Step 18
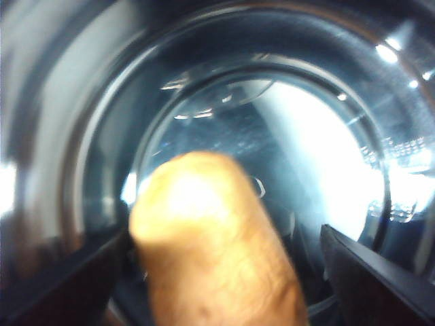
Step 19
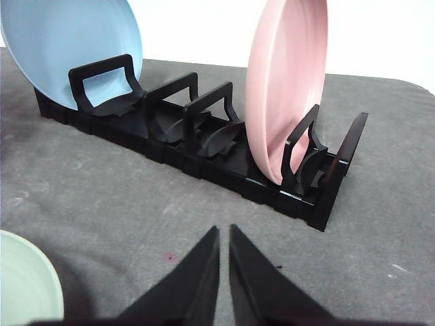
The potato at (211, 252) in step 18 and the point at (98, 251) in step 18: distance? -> ~3.7 centimeters
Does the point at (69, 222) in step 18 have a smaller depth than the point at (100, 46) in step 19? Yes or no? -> yes
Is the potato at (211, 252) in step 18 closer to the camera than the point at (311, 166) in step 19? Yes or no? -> yes
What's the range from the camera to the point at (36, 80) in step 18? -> ~11.6 centimeters
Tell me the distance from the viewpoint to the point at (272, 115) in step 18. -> ~16.7 centimeters
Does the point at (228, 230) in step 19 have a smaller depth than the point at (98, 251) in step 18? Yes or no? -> no
